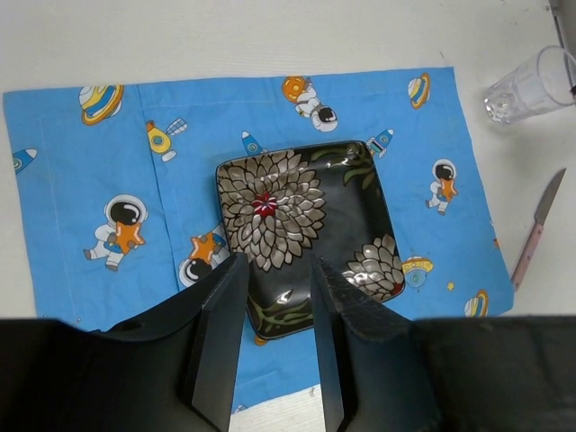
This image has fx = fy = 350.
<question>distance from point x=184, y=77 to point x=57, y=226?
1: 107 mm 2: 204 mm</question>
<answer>2</answer>
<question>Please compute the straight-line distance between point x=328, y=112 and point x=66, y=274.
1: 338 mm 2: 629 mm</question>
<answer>1</answer>
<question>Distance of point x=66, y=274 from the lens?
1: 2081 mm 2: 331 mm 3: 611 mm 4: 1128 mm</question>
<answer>2</answer>
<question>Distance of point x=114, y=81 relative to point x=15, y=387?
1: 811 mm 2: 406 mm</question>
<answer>2</answer>
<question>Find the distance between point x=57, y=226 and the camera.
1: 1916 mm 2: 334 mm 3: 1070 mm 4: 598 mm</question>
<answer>2</answer>
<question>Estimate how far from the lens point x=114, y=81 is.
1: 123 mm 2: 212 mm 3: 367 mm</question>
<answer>3</answer>
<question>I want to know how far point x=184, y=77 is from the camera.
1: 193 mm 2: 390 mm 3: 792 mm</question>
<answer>2</answer>
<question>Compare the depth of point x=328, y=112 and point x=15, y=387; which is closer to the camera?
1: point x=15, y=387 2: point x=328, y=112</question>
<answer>1</answer>
